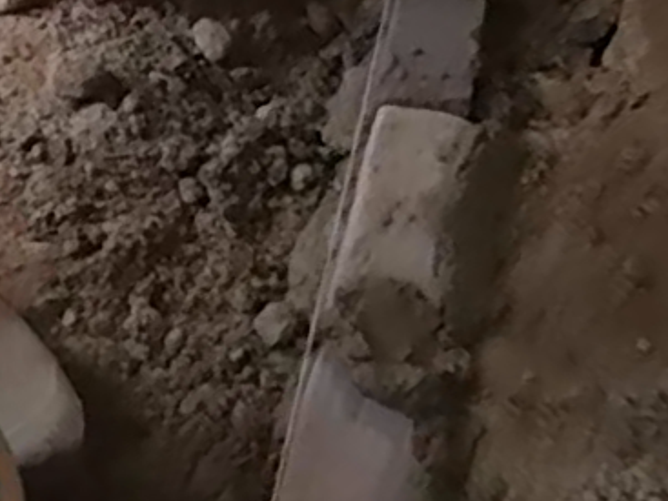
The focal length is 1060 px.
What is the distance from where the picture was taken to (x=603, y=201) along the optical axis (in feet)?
2.708

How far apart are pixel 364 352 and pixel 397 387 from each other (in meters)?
0.029

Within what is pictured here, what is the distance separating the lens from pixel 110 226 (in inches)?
30.06

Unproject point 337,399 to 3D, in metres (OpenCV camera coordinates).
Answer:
(0.000, 0.090, 0.654)

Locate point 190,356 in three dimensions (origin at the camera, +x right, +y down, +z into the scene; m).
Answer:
(-0.102, 0.074, 0.733)

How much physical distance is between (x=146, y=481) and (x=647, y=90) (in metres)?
0.520

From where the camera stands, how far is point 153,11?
0.946m

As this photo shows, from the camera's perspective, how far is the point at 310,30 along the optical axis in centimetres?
103.0

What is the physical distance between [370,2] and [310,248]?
0.313 meters

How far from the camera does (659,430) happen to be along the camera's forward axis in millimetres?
701

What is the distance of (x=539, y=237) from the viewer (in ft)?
2.625

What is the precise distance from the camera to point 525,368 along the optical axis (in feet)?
2.336

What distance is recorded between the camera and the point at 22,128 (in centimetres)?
81.1

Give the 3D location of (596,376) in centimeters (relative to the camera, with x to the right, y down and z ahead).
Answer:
(16.2, 8.0, 71.7)

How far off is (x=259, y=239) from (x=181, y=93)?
167mm

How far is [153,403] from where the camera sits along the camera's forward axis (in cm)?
71.4
